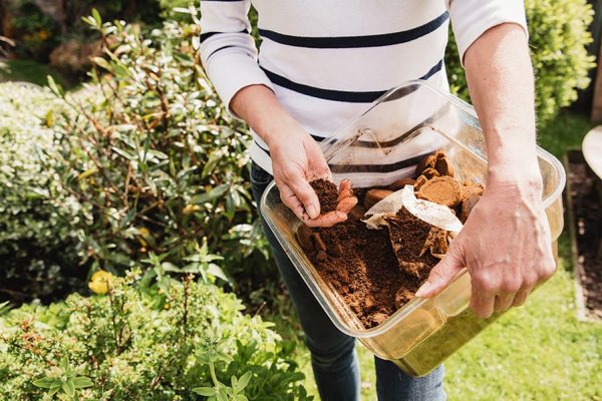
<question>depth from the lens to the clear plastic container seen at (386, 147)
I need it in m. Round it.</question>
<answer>Depth: 1.3 metres.</answer>
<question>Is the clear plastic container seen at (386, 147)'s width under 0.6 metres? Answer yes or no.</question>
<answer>Yes.</answer>
